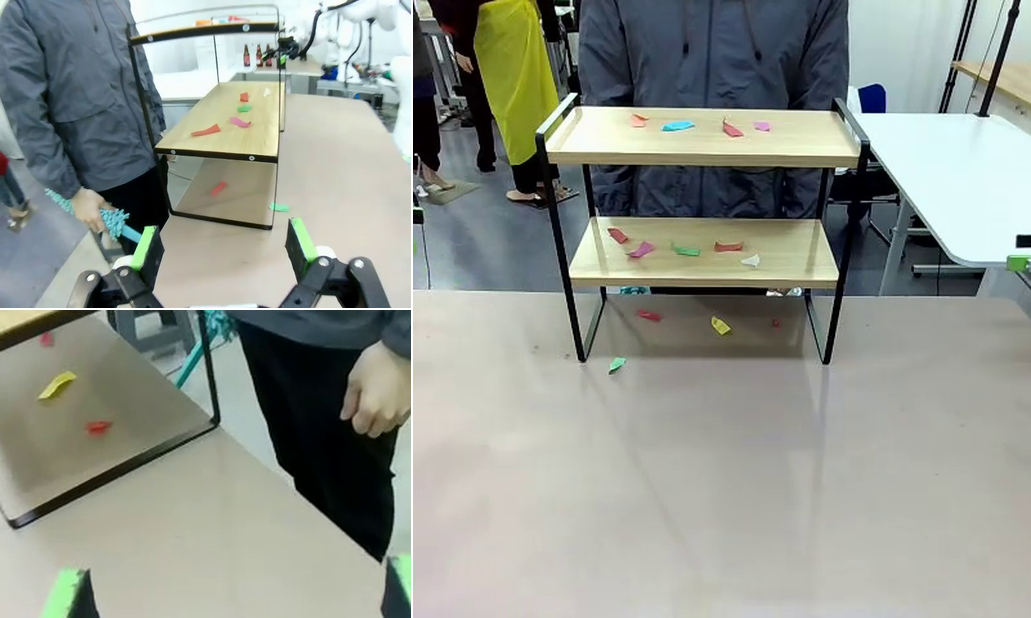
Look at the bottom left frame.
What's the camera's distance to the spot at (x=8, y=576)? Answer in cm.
roughly 39.8 cm
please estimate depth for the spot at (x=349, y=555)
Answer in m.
roughly 0.375 m
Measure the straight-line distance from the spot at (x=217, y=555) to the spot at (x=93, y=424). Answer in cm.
roughly 20.5 cm
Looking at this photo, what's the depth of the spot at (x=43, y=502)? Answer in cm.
roughly 45.6 cm
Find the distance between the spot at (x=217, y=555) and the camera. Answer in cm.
roughly 39.2 cm
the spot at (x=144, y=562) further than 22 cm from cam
yes
